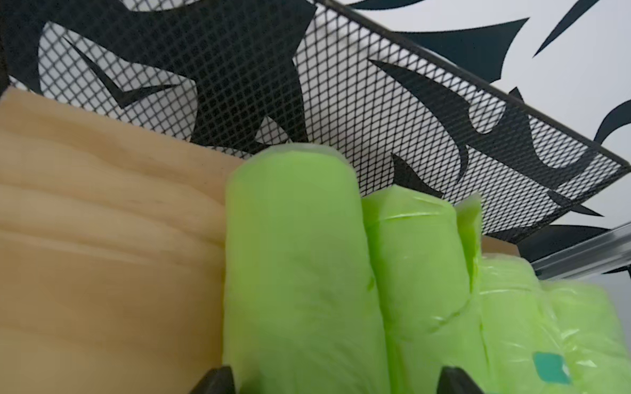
For this image, determine the depth of pixel (202, 17). Give it in inches. Number only.
=> 10.1
From this vantage point, how far off is pixel (156, 95) (inches)? Number only.
=> 12.3
From the camera's viewpoint, is pixel (570, 393) closer in than pixel (118, 71)? Yes or no?
=> Yes
